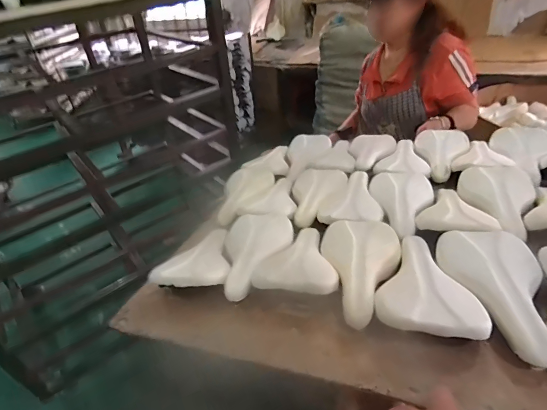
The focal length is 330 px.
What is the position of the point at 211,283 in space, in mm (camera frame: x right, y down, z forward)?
(-98, 123, 509)

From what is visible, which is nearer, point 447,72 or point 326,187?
point 326,187

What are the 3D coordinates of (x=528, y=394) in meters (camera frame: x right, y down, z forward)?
(0.268, 0.200, 0.360)

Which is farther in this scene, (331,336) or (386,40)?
(386,40)

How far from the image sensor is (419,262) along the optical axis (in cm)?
49.7

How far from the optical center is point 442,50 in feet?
3.56

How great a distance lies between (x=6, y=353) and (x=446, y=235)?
1626 mm

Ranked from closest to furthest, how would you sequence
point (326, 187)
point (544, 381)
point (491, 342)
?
point (544, 381)
point (491, 342)
point (326, 187)

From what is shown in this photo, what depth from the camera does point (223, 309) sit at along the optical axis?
504 millimetres

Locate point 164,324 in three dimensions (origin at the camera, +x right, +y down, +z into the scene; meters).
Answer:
(-0.167, 0.184, 0.494)

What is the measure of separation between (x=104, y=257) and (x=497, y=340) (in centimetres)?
244.9

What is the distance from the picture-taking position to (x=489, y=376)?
1.263 ft

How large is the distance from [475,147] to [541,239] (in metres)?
0.41

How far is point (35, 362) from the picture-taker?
4.601 feet

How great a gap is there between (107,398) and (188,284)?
6.242 feet

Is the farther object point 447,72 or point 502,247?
point 447,72

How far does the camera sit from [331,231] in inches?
24.25

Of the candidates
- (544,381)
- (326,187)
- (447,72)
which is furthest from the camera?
(447,72)

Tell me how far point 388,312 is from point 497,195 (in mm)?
414

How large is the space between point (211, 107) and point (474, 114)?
120.1 cm

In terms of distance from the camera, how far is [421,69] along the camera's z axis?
1.12 metres

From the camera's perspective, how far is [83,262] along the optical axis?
225.0cm

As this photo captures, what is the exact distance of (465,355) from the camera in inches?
16.17
